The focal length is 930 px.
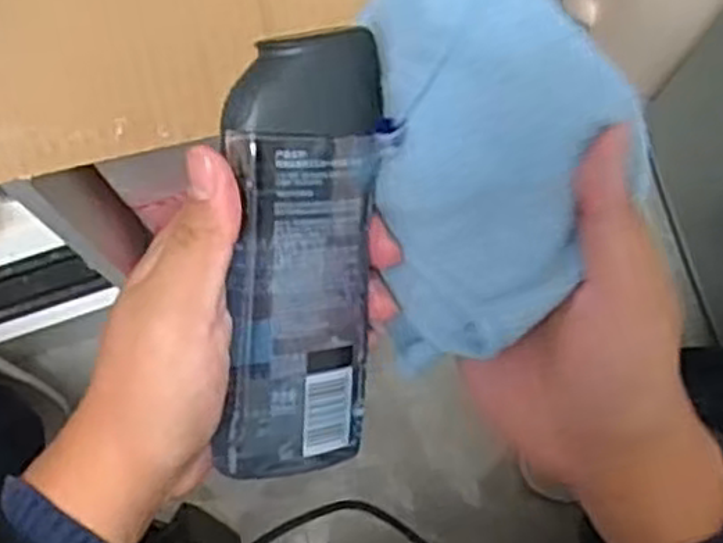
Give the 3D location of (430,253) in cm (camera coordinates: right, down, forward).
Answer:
(2.8, -0.7, 37.0)

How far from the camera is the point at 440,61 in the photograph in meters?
0.329

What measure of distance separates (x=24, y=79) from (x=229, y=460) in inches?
7.84

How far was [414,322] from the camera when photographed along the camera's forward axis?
0.379m

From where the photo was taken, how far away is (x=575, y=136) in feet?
1.088

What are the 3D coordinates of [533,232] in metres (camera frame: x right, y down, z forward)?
(0.063, -0.014, 0.341)

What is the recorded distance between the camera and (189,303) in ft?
1.057

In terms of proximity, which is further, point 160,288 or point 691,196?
point 691,196

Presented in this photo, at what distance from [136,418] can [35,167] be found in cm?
15.9

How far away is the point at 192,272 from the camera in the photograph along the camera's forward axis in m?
0.325

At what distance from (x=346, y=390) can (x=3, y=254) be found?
2.098ft

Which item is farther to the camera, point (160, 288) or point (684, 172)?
point (684, 172)

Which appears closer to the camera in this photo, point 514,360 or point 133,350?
point 133,350

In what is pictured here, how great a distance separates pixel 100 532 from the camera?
0.335m

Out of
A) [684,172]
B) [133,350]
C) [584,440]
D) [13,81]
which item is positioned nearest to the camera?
[133,350]

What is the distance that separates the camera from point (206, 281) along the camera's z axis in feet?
1.073

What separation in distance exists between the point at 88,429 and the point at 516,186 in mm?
180

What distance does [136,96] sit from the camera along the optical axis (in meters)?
0.428

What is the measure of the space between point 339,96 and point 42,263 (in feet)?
2.124

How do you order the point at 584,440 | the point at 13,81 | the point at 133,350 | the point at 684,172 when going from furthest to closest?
1. the point at 684,172
2. the point at 13,81
3. the point at 584,440
4. the point at 133,350

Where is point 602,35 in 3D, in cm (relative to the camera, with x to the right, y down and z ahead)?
(26.2, -25.7, 101.6)

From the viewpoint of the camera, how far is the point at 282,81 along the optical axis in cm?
33.5

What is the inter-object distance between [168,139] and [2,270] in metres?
0.540
